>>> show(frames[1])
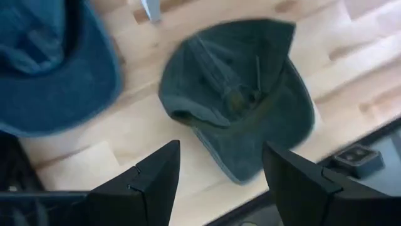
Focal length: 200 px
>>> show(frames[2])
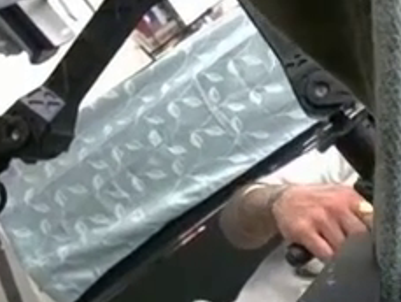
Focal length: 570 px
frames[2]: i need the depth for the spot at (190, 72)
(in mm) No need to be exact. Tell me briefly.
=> 2526 millimetres, roughly.
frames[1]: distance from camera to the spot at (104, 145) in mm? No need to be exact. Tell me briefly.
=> Roughly 292 millimetres.
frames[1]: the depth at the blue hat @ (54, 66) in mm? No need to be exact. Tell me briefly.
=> Maybe 265 millimetres.
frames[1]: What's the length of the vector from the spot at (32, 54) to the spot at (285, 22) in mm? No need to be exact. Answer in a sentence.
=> I'd say 335 millimetres.
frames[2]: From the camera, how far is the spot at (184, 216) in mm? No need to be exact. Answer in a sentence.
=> It's 2464 millimetres away.
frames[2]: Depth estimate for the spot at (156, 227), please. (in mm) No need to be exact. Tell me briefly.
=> Around 2475 millimetres.
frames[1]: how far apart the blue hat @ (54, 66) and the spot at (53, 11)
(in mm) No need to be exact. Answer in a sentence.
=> I get 68 millimetres.
